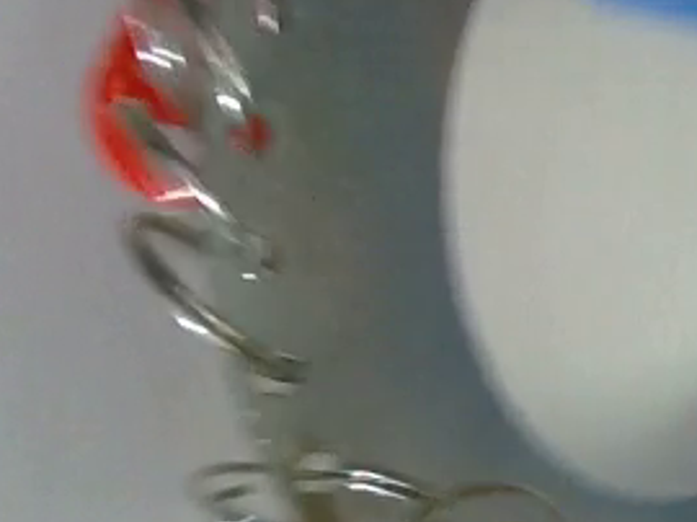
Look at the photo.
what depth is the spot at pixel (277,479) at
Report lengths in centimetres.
roughly 15.0 centimetres
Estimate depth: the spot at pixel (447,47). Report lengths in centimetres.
roughly 15.4 centimetres
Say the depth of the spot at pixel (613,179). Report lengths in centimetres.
roughly 15.7 centimetres
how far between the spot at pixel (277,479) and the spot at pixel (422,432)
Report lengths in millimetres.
roughly 22 millimetres
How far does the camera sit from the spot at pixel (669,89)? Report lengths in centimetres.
roughly 15.9 centimetres
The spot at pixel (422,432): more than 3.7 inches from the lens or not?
yep
